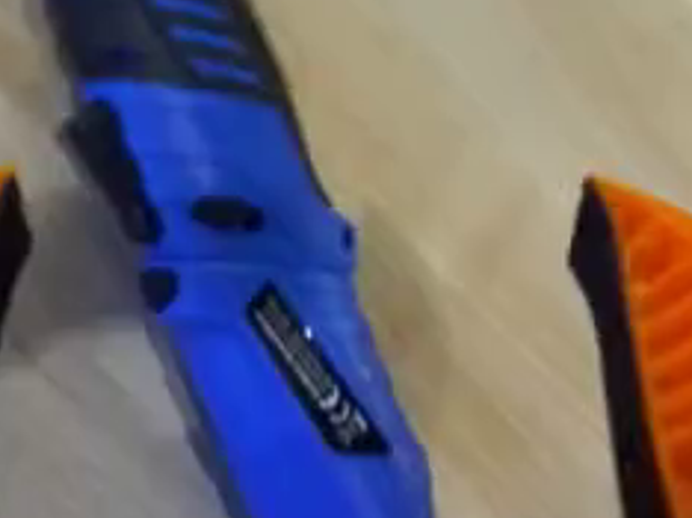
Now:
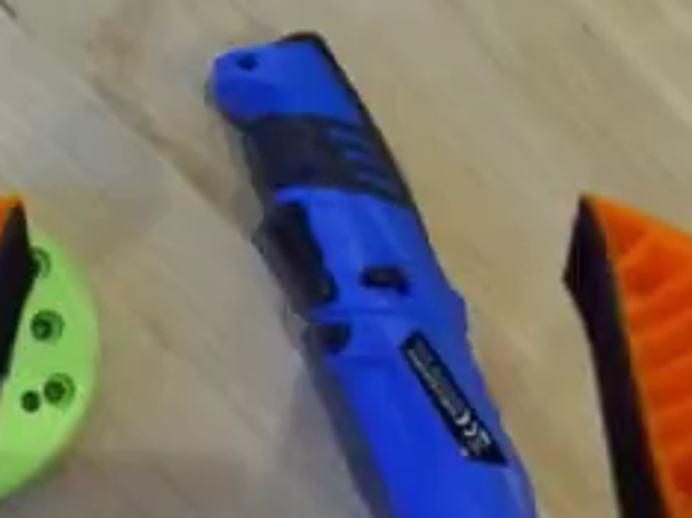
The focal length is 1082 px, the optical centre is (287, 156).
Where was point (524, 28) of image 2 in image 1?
out of view
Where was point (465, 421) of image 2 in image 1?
[333, 403]
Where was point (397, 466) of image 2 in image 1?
[251, 463]
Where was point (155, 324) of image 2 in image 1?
out of view
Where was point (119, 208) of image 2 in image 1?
out of view
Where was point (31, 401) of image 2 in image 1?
out of view
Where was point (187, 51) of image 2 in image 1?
out of view
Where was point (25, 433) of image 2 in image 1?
out of view
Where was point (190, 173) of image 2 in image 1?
out of view
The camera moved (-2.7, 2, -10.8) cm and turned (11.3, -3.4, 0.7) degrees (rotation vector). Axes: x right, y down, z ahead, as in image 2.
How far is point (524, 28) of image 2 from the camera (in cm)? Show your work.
In image 1: out of view, so can't triangulate
Depth by eye ≈ 45.2 cm
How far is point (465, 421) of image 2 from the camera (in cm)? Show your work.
In image 1: (333, 403)
Lens distortion: small
With the camera's turn undone = (333, 403) rotated by (-11.3, 3.4, -0.7) degrees = (408, 642)
Shift in y = 642 − 421 = 221 px
Pixels from centre = 642 − 156 = 486 px
Depth = (focal length × move down − pixels from centre × move ahead) / shift = (1082 × 2 − 486 × (-10.8)) / 221 = (2164 − (-5248.8)) / 221 = 7412.8 / 221 = 33.5 cm
